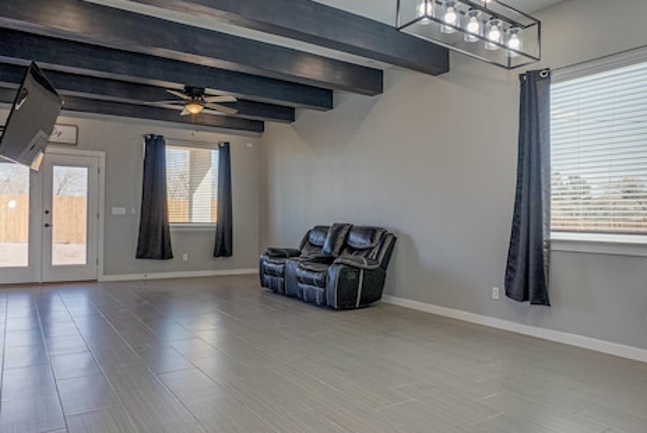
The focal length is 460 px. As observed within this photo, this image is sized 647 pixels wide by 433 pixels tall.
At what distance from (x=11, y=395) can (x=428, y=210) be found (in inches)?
172

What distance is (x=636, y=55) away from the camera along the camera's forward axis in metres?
3.82

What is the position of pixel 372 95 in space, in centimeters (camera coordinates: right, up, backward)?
(65, 163, -628)

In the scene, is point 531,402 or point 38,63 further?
point 38,63

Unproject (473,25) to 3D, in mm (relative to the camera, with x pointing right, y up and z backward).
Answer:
(929, 1194, -2935)

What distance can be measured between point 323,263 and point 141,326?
248cm

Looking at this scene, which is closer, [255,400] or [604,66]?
[255,400]

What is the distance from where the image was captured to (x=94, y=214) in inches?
296

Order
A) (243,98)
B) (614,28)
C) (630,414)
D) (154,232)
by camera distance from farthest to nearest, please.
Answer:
(154,232) → (243,98) → (614,28) → (630,414)

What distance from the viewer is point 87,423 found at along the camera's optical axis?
2368 millimetres

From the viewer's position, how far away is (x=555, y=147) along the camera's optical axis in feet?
14.3

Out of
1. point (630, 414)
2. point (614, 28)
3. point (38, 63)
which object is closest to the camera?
point (630, 414)

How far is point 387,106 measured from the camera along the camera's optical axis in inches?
241

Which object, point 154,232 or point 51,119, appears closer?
point 51,119

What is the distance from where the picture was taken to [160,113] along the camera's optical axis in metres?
7.48

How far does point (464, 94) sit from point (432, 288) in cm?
222

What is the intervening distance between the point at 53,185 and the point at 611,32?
294 inches

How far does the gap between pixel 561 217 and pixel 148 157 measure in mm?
6322

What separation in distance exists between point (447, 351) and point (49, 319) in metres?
3.97

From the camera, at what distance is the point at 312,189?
24.9 feet

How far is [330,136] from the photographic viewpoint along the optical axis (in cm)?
719

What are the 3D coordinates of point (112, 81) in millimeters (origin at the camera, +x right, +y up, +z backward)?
(-2849, 1820, -6068)

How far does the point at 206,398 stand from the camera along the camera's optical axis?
9.00ft
